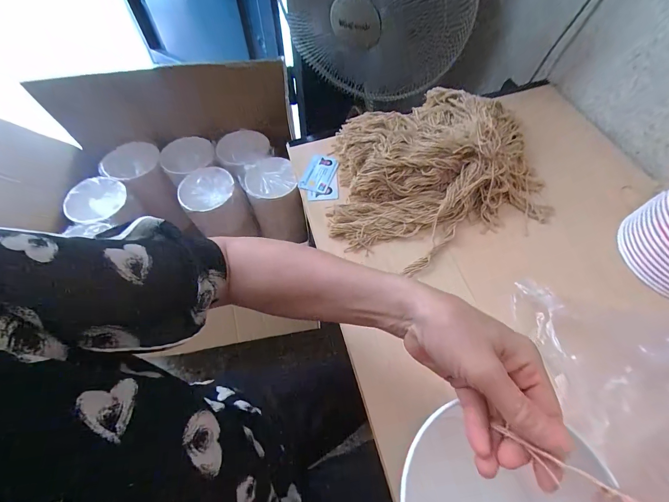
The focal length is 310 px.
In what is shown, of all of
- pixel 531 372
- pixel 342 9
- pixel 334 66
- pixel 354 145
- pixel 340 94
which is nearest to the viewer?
pixel 531 372

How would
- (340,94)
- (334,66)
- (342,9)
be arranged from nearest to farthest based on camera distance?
(342,9) → (334,66) → (340,94)

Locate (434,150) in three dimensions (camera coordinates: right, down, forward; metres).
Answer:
(0.165, -0.165, 0.512)

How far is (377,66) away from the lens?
2.687ft

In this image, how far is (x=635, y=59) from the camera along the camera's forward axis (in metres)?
0.546

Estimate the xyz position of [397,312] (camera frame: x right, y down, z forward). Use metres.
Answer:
(0.052, 0.051, 0.255)

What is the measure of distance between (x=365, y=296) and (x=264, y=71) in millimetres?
828

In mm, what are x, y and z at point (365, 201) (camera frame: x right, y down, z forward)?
(54, -85, 536)

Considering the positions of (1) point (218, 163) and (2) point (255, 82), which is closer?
(2) point (255, 82)

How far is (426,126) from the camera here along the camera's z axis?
56.2cm

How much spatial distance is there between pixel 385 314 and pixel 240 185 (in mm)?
789

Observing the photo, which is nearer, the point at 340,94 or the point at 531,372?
the point at 531,372

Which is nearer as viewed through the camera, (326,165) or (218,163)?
(326,165)

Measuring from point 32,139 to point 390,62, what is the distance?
107.6cm

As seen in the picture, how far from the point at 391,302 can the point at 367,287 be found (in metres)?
0.024

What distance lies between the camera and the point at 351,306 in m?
0.278

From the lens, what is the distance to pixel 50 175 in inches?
36.46

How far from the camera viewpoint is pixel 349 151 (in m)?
0.574

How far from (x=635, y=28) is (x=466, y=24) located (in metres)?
0.282

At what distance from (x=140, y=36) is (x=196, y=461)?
1.710 m

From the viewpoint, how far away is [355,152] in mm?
566

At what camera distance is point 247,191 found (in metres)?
0.944

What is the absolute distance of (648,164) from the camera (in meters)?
0.560
